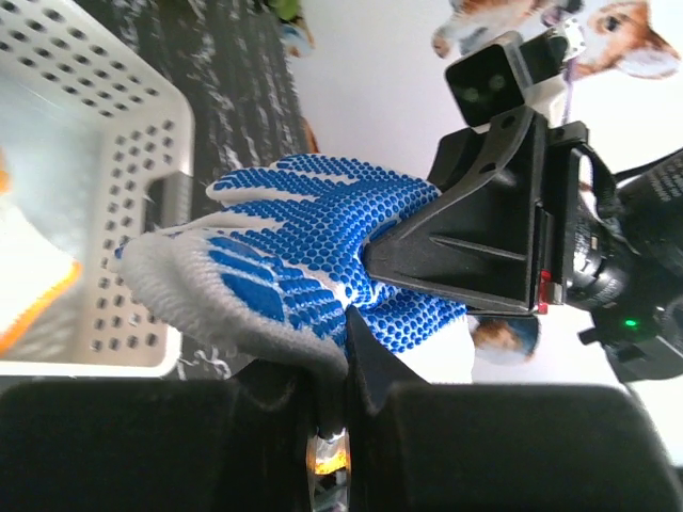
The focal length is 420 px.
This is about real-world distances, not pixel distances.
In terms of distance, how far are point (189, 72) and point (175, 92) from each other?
7.26 inches

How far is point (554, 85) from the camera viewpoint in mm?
225

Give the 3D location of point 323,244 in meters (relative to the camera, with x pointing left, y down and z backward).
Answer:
(0.003, -0.005, -0.143)

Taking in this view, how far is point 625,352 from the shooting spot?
27.6 centimetres

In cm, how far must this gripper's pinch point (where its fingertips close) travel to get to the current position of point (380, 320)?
2.2

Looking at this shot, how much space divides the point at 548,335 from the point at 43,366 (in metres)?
0.75

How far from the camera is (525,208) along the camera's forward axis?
19.2cm

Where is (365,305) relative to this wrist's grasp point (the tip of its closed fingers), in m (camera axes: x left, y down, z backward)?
(-0.013, -0.001, -0.009)

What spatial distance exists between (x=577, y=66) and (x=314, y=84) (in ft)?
1.48

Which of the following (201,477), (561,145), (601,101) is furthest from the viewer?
(601,101)

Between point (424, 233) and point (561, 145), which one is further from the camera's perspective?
point (561, 145)

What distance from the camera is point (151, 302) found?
0.09m

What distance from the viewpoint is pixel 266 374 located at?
82mm

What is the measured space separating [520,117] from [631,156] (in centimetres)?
58.8

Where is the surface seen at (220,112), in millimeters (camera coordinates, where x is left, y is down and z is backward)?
(139, -181, -511)

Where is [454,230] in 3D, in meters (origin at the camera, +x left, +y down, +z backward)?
(-0.053, -0.013, -0.184)

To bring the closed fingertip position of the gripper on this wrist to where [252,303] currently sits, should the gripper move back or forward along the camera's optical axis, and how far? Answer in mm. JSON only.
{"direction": "back", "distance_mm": 54}

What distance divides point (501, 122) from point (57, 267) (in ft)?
0.82

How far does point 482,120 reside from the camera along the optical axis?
25.3 cm

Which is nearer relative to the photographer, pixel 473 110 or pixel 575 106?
pixel 473 110

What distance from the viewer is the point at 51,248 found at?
0.764 ft

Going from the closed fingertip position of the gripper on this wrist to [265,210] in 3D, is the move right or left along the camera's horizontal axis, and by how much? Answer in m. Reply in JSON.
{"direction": "left", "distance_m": 0.024}

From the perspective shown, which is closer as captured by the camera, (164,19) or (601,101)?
(164,19)

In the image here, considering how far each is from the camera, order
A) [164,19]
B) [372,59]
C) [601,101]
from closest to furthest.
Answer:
1. [164,19]
2. [601,101]
3. [372,59]

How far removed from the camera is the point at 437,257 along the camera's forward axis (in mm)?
177

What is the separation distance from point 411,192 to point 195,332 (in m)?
0.12

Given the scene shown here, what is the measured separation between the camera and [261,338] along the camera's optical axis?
9.0 cm
